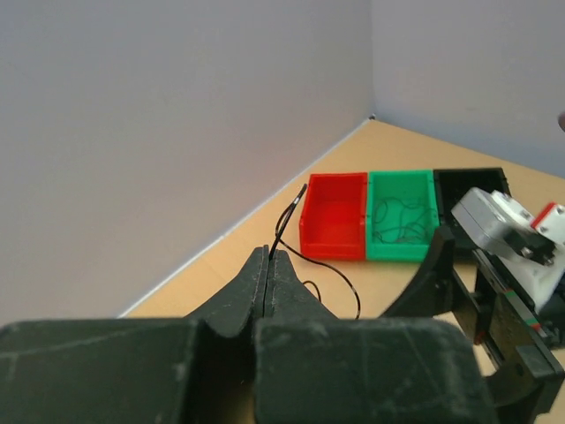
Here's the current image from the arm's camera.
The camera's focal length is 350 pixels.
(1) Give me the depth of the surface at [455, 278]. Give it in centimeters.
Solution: Roughly 30 cm
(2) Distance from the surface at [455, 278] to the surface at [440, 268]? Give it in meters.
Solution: Roughly 0.02 m
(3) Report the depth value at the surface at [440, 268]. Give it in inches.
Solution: Roughly 12 in
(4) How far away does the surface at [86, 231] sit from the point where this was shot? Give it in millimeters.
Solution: Roughly 555 mm
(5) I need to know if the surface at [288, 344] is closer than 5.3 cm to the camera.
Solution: Yes
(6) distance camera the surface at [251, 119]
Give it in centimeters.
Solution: Roughly 69 cm
